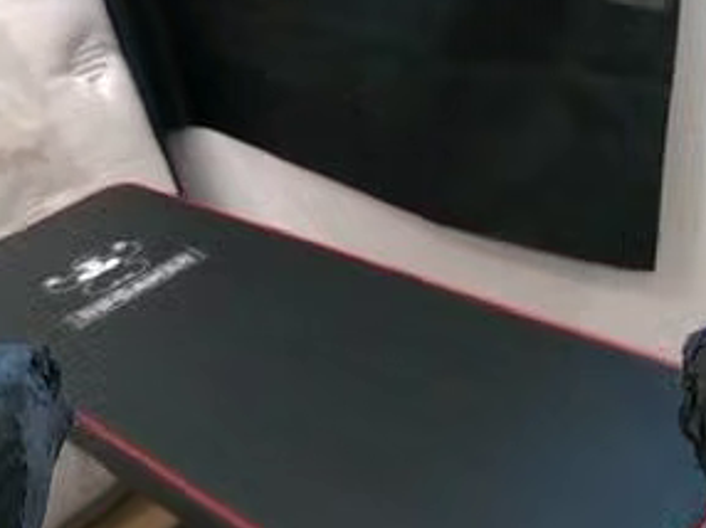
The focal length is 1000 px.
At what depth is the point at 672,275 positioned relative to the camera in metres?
0.898

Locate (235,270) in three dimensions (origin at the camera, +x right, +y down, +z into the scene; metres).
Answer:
(-0.096, 0.005, 0.801)

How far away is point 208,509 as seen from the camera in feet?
1.894

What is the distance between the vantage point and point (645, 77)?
0.798 m

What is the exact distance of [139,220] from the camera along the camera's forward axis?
0.891m

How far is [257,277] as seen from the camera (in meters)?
0.790

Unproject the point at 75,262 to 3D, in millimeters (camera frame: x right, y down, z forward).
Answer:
(-241, -1, 841)

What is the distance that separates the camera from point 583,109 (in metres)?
0.839

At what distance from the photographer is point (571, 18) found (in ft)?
2.662

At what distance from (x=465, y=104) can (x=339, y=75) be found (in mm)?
146

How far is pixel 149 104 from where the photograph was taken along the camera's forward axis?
3.791 ft

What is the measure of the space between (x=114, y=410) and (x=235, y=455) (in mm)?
105

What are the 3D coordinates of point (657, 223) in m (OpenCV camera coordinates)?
(0.250, -0.034, 0.850)

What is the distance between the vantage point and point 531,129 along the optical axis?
0.875m
